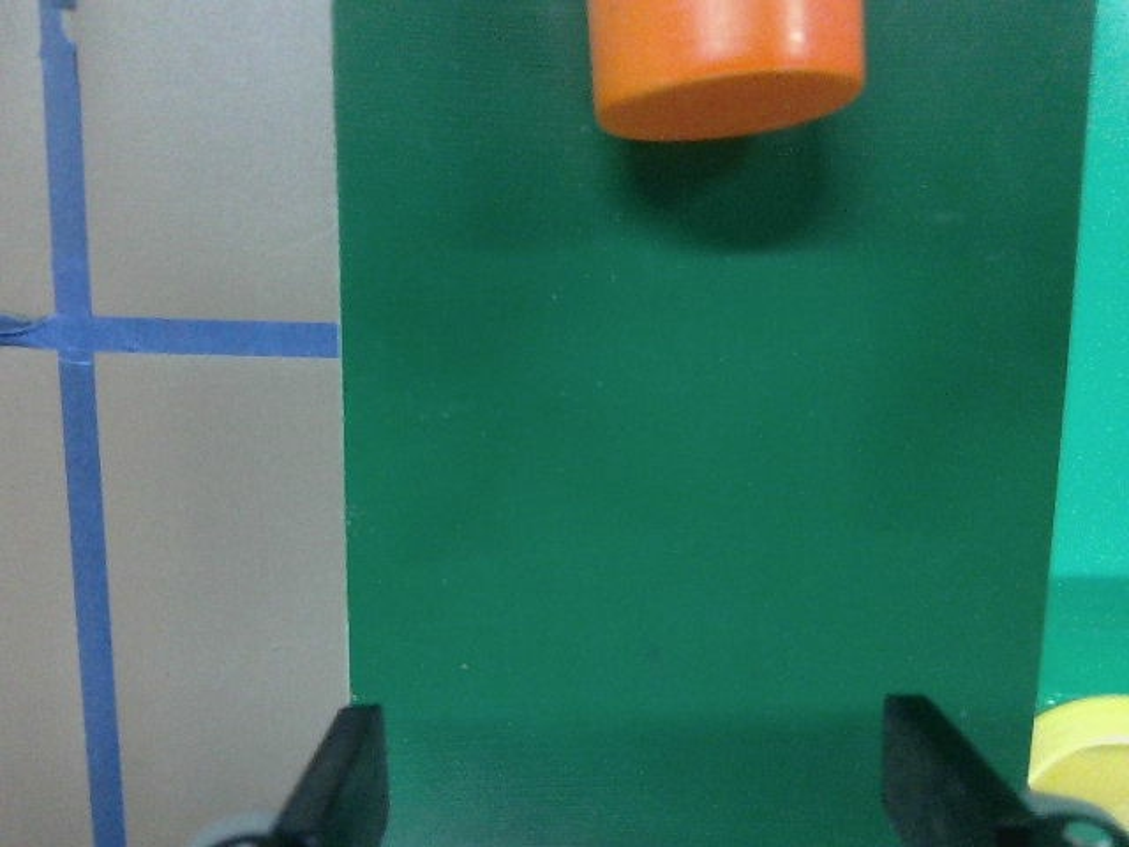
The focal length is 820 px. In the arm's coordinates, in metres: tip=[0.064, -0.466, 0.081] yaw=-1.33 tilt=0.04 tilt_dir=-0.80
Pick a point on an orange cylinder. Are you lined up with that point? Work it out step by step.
Orange cylinder: at (683, 69)
Spot straight below the gripper: (620, 686)
Gap right in the picture ≈ 0.007 m
Gap up in the picture ≈ 0.113 m
Picture right, in the arm's axes = (cos(yaw), sin(yaw)) = (cos(-1.33), sin(-1.33)) = (0.238, -0.971)
Picture up, in the arm's axes = (-sin(yaw), cos(yaw)) = (0.971, 0.238)
Move = gap right × picture right + gap up × picture up = 0.007 × (0.238, -0.971) + 0.113 × (0.971, 0.238) = (0.111, 0.020) m
Target = tip + move = (0.064, -0.466) + (0.111, 0.020) = (0.175, -0.446) m
Length of the move = √(0.111² + 0.020²) = 0.113 m
Lined up (within 0.02 m)? 0.113 ≥ 0.02, so no
